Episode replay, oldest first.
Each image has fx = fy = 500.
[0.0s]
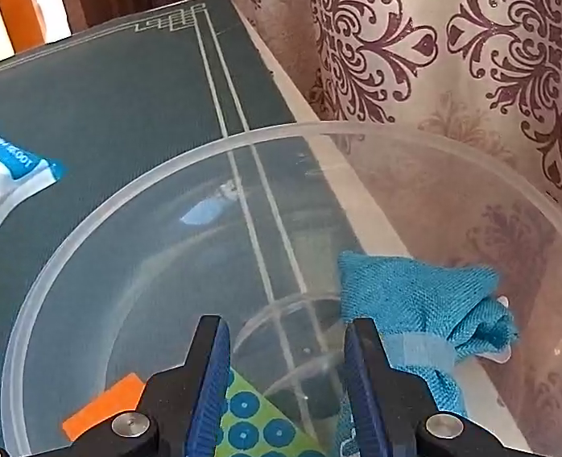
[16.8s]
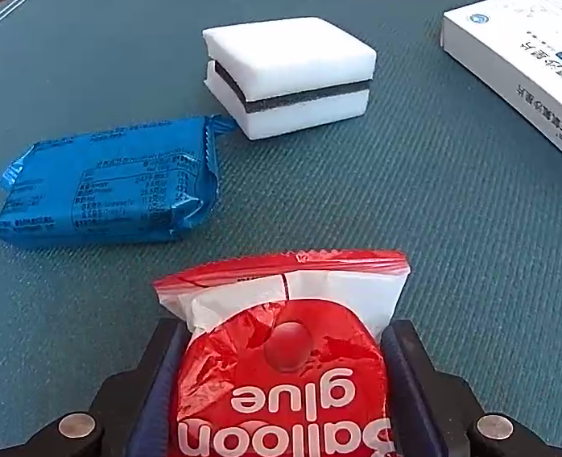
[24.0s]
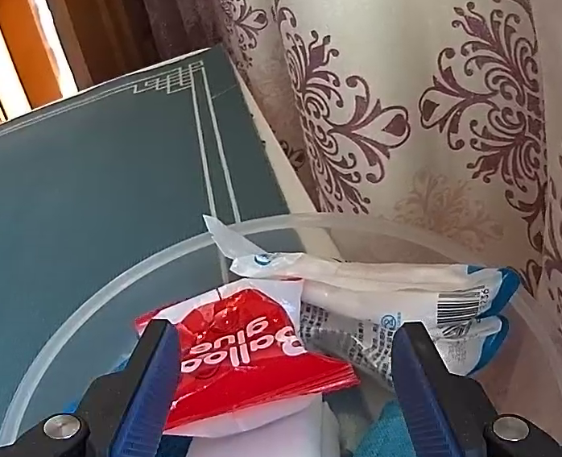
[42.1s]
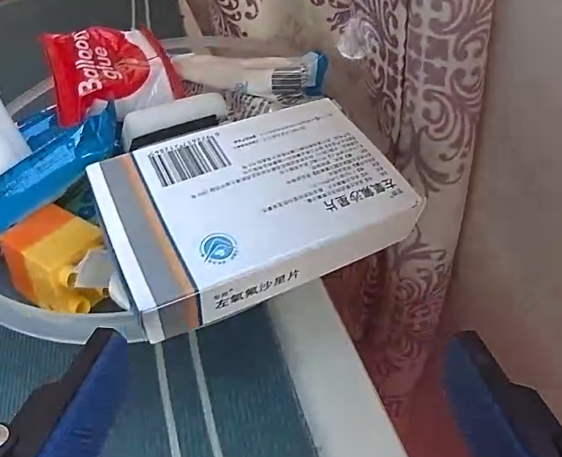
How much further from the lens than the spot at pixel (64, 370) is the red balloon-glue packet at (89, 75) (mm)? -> 34
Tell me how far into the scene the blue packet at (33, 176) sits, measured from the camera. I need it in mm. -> 197
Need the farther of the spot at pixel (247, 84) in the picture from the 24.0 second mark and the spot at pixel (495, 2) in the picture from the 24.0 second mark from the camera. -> spot at pixel (247, 84) in the picture from the 24.0 second mark
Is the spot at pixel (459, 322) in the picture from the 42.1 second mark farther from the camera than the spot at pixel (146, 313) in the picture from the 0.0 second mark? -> yes
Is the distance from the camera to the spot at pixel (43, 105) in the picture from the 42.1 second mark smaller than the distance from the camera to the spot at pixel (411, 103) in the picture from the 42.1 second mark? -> no
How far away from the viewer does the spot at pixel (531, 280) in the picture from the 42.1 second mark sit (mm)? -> 212
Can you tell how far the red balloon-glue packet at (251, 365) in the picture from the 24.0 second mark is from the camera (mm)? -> 141
